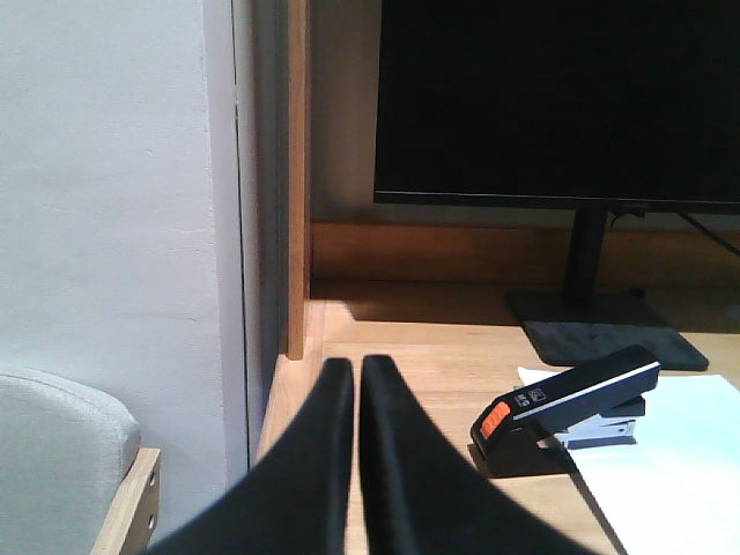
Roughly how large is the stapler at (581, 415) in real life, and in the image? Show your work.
Actual size ≈ 14.1 cm
Opposite edges: (481, 455), (653, 388)
Apparent size = sqrt((653 - 481)^2 + (455 - 388)^2) = 185 px
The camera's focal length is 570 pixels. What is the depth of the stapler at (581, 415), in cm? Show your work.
Depth = focal length * actual size / apparent size = 570 * 14.1 / 185 = 43.4 cm
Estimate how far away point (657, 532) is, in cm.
37.8
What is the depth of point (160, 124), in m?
0.493
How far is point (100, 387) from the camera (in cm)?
58.1
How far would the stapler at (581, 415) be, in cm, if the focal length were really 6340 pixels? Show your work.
Depth = focal length * actual size / apparent size = 6340 * 14.1 / 185 = 483.2 cm
